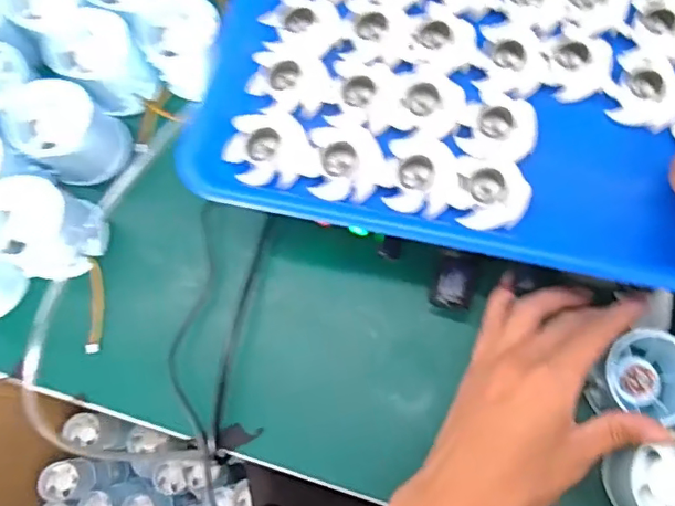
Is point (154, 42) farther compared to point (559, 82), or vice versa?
point (154, 42)

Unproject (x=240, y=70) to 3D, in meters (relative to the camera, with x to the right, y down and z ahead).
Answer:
(-0.055, -0.109, 0.377)

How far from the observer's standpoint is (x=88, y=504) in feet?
3.163

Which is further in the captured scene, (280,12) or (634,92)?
(280,12)

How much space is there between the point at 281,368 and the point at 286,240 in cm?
8.3

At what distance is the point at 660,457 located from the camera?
32.3cm

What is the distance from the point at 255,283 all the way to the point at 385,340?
92mm

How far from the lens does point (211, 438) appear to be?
393 mm

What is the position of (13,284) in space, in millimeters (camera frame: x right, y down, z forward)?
(-203, 19, 434)

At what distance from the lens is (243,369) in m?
0.409

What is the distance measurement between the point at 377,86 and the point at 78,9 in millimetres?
224

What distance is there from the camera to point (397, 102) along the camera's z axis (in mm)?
359

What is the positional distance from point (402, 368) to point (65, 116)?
282mm

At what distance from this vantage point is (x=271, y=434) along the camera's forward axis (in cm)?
40.0

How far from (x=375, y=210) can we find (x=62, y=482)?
77.7 centimetres

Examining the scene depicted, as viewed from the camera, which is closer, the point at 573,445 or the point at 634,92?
the point at 573,445

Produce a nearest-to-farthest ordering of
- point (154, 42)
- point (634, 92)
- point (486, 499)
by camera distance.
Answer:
point (486, 499) < point (634, 92) < point (154, 42)

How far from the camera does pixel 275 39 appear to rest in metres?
0.385

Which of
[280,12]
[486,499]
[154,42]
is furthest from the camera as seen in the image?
[154,42]

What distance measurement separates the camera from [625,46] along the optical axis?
0.357m

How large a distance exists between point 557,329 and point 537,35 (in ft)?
0.598

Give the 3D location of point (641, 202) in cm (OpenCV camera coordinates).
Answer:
(17.7, -2.9, 33.6)

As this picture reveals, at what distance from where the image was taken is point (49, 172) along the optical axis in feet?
1.480
